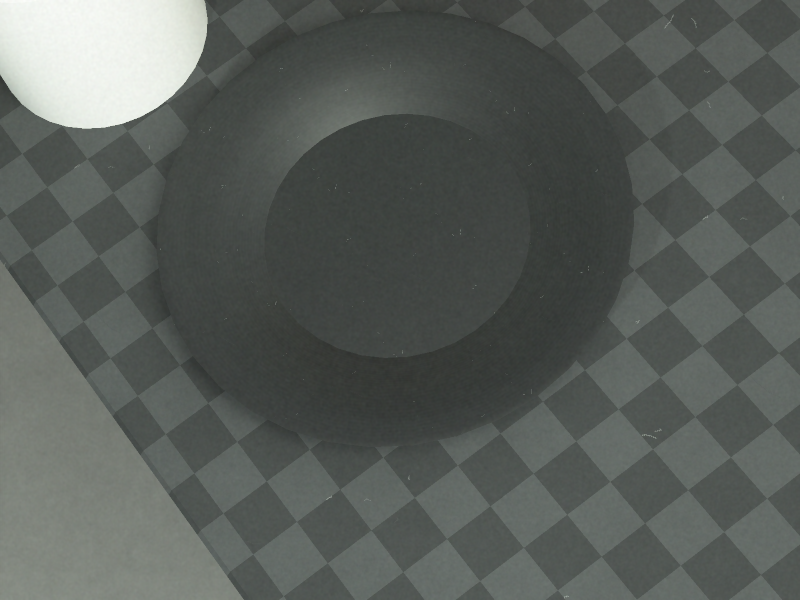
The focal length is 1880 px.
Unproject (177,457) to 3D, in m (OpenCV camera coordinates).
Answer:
(-0.084, 0.059, 0.708)

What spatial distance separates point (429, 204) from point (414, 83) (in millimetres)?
52

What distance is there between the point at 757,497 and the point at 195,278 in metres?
0.23

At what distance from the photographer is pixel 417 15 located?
2.460 feet

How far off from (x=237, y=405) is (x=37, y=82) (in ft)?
0.50

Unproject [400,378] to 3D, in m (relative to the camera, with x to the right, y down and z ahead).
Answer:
(0.000, 0.029, 0.700)

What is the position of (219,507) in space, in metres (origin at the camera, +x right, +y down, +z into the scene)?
(-0.067, 0.077, 0.698)

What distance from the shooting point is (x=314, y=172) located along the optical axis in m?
0.74

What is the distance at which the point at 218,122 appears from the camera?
74.4cm

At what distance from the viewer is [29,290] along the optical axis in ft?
2.44

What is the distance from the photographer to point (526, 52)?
73.7 cm

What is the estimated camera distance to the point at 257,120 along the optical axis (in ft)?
2.45

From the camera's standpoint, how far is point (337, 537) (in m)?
0.69

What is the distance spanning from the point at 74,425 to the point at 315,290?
90.5 centimetres

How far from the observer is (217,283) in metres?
0.72

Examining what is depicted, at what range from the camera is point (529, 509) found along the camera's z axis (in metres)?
0.68

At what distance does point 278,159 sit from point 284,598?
0.577 ft

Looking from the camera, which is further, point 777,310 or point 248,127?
point 248,127

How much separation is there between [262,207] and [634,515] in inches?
7.48
